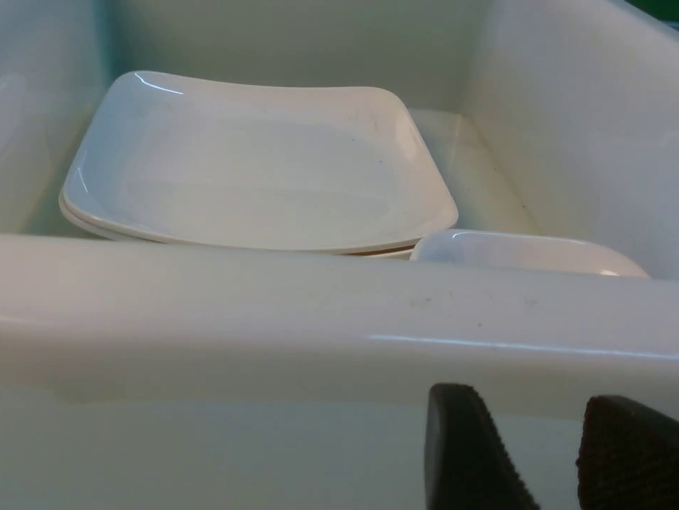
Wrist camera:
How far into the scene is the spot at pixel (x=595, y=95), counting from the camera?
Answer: 38.8 centimetres
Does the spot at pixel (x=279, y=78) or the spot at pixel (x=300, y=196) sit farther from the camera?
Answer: the spot at pixel (x=279, y=78)
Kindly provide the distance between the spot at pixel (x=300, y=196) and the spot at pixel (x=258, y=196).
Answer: 2.7 centimetres
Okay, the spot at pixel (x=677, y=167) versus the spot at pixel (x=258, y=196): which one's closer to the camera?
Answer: the spot at pixel (x=677, y=167)
